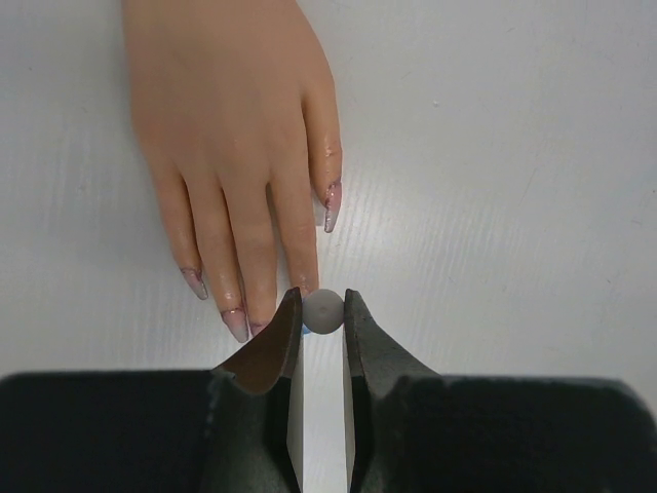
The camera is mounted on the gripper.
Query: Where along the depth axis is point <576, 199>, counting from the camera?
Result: 9.8 inches
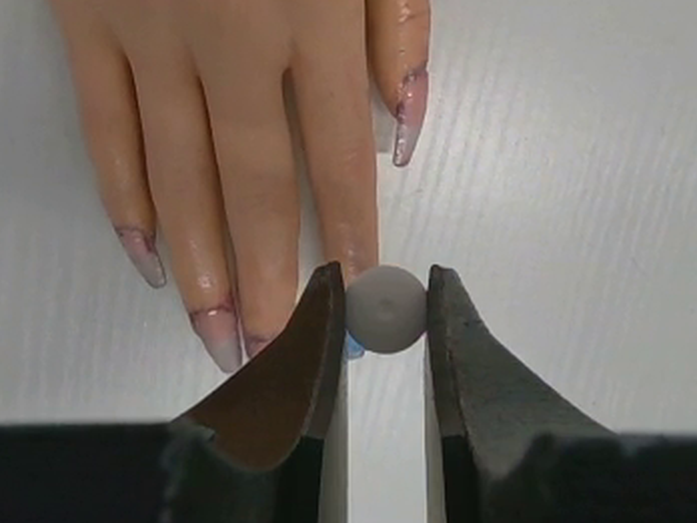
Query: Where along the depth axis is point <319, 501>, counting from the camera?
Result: 2.9 inches
